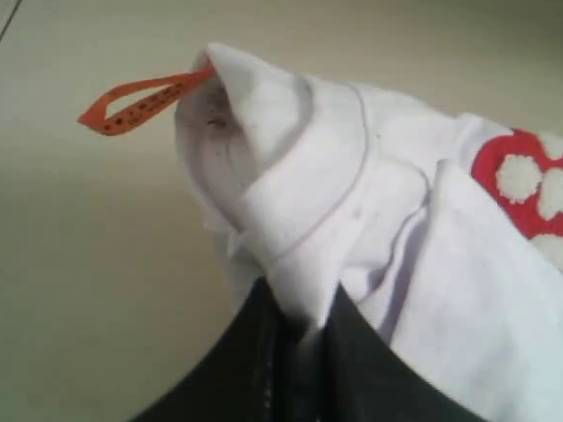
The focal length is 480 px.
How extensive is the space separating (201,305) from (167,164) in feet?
0.305

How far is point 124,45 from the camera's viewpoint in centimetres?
34.9

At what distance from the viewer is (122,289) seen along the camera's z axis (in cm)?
26.5

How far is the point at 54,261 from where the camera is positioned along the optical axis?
0.274 m

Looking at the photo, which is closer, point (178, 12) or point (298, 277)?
point (298, 277)

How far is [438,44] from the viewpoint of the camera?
0.331 meters

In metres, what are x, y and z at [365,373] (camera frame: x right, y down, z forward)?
(0.013, 0.025, 0.076)

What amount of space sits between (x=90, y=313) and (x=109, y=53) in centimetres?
18.9

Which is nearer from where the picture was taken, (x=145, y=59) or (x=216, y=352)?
(x=216, y=352)

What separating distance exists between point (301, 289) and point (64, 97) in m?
0.290

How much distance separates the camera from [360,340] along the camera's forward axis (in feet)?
0.276

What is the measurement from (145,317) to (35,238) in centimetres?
8.3

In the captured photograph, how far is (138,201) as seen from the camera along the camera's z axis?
29.0 centimetres

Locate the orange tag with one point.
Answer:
[138,103]

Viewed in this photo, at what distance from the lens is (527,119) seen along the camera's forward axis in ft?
0.981

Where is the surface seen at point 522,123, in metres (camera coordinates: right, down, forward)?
(0.150, -0.055, 0.298)

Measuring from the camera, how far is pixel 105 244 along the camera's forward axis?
10.94 inches

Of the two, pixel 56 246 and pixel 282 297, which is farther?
pixel 56 246
